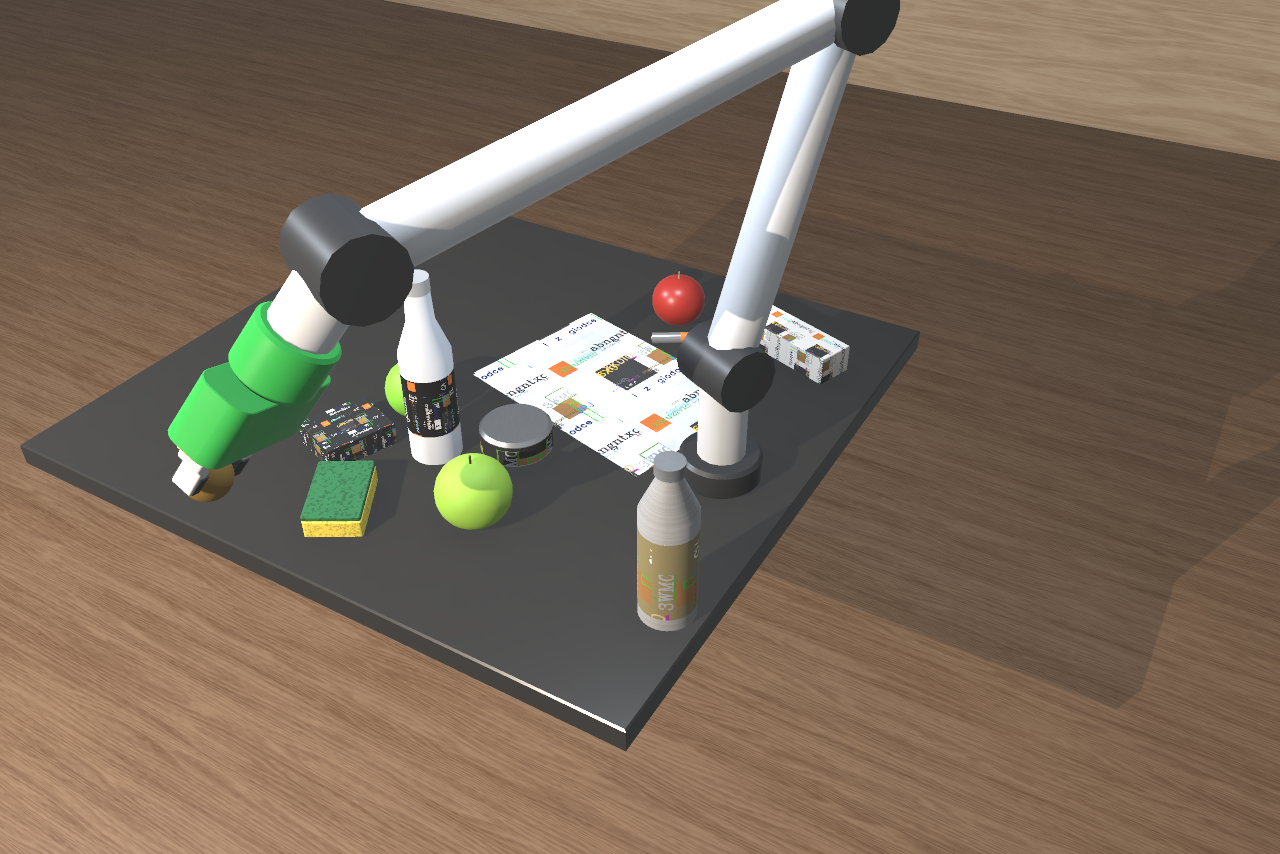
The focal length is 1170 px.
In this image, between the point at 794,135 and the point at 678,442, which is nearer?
the point at 794,135

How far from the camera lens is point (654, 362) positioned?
4.994 feet

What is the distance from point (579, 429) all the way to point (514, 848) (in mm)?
700

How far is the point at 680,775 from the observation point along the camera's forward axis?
1822mm

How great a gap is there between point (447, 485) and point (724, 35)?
0.528 metres

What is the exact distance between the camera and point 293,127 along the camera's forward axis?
386.4 centimetres

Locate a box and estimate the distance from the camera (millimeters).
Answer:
(803, 347), 1482 millimeters

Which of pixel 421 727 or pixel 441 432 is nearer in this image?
pixel 441 432

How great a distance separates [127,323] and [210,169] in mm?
897

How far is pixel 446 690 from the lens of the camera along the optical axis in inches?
77.08

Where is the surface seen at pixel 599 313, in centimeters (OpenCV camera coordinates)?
(-5.6, -15.7, 162.0)

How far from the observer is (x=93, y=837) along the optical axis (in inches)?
68.28

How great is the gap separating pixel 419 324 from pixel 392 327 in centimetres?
35.2

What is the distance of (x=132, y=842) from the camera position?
172.8 cm

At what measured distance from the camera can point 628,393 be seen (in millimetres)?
1466

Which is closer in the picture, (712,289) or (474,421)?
(474,421)

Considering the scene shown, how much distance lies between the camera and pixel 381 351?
1.543 metres

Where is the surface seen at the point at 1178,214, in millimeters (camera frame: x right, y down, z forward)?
(1543, -609, 3359)
